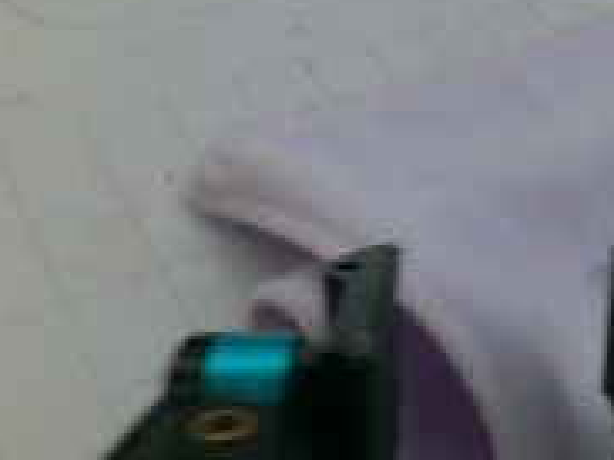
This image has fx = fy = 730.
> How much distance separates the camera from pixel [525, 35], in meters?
about 0.220 meters
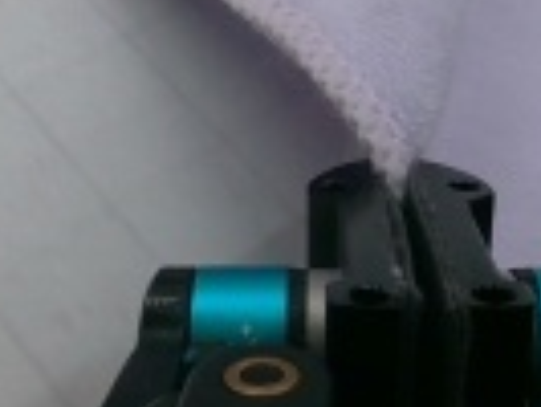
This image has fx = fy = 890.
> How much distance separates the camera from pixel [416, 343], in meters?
about 0.082 meters
